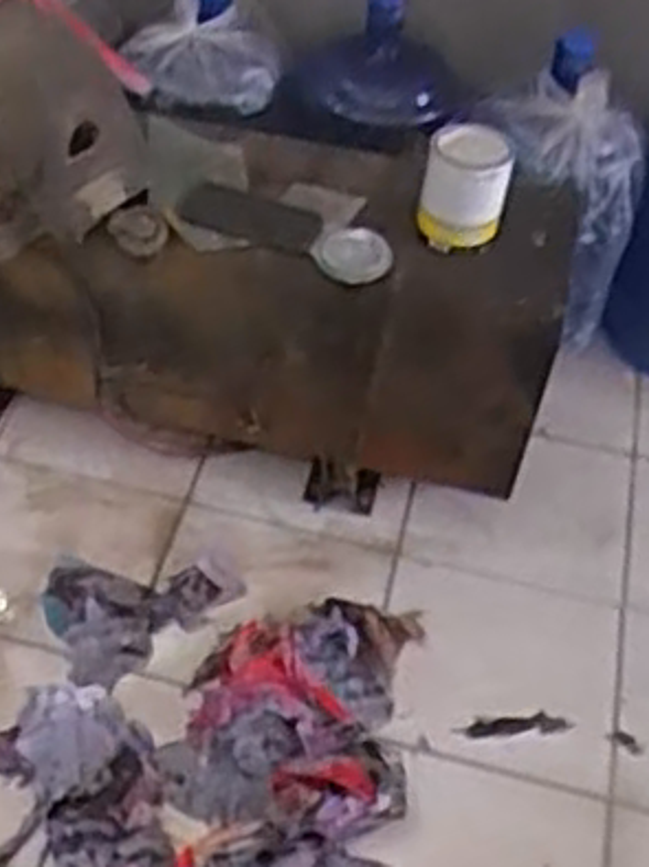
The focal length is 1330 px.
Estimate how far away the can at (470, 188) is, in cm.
167.2
